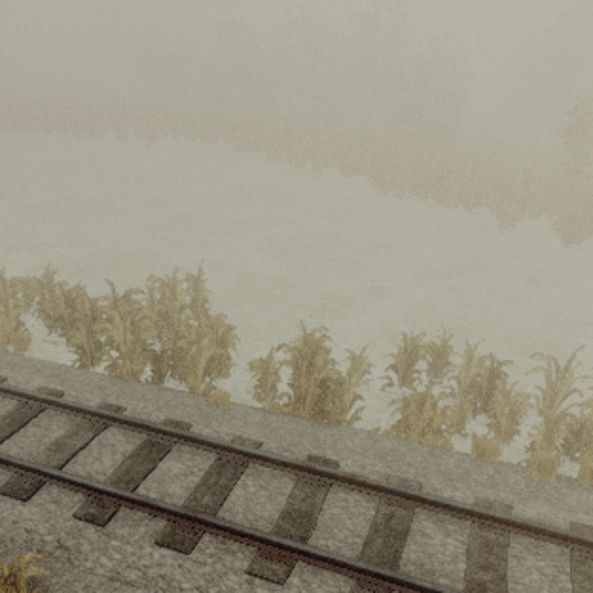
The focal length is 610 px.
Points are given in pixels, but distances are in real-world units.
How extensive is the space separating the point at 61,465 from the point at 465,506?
5647 millimetres

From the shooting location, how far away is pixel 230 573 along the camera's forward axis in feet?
22.1

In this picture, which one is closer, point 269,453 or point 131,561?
point 131,561

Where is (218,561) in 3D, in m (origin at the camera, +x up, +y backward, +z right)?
(-3.21, -6.89, -0.95)

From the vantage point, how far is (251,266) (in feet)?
65.5

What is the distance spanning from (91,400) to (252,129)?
1098 inches

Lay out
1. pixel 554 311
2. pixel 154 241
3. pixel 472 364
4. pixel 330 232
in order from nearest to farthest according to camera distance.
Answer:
pixel 472 364
pixel 554 311
pixel 154 241
pixel 330 232

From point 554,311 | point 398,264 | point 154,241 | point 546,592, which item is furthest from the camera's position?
point 154,241

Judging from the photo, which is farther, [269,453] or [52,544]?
[269,453]

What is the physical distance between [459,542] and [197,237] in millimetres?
17097

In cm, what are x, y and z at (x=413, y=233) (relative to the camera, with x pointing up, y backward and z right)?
(219, -2379, 435)

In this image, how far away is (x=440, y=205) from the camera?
26.7 meters

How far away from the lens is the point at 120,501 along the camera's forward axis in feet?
25.1

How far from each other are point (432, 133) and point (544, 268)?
1665cm

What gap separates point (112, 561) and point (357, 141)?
29332 mm

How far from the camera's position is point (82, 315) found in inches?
474

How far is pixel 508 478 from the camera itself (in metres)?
9.01

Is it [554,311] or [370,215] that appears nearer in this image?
[554,311]

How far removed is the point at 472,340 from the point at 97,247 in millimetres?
12983

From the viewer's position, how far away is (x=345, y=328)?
15.9 metres

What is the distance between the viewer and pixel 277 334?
15422 mm

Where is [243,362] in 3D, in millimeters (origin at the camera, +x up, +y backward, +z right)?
(-1585, -13933, -1258)
